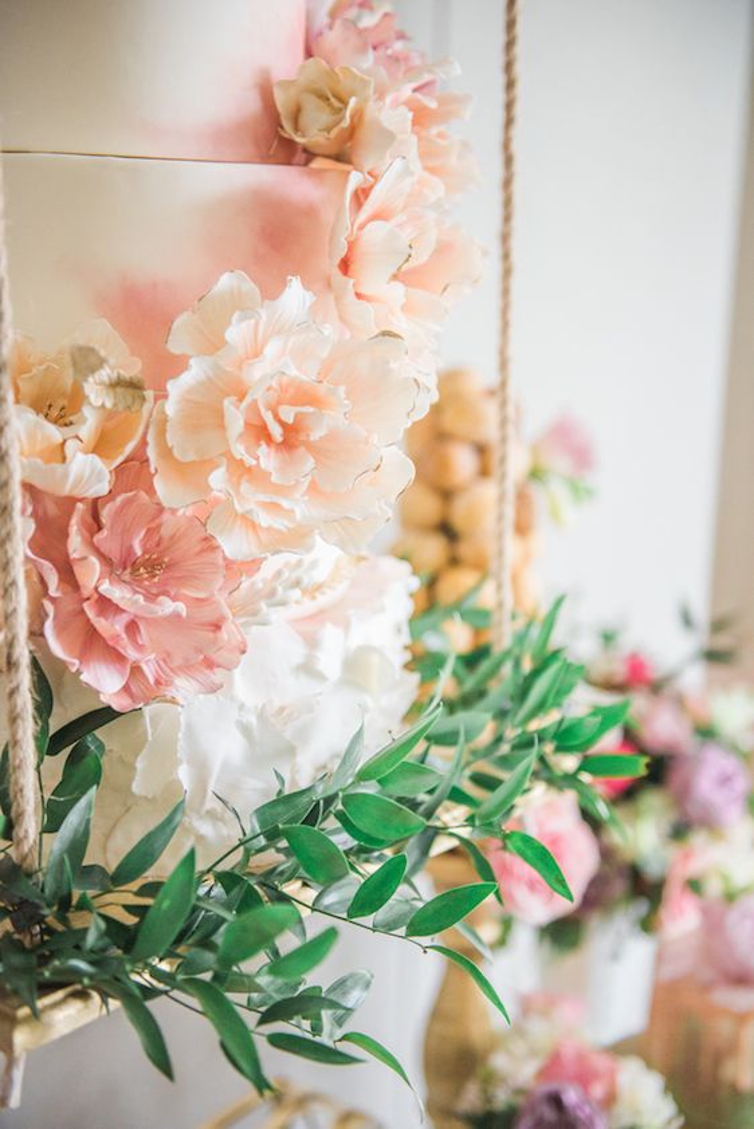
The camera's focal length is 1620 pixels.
- How far does the camera sit from the pink sugar flower located at 133,594 in m? Number only.
= 0.625
- Estimate depth: the sugar flower located at 262,711. Measure in m. Number only.
= 0.672
- I'd like to know which is nearer the camera: the green leaf located at 168,911 or the flower arrangement located at 670,790.
= green leaf
- Relative to the surface at 74,696, how far back does the surface at 745,857 sit in m? Number only.
= 0.649
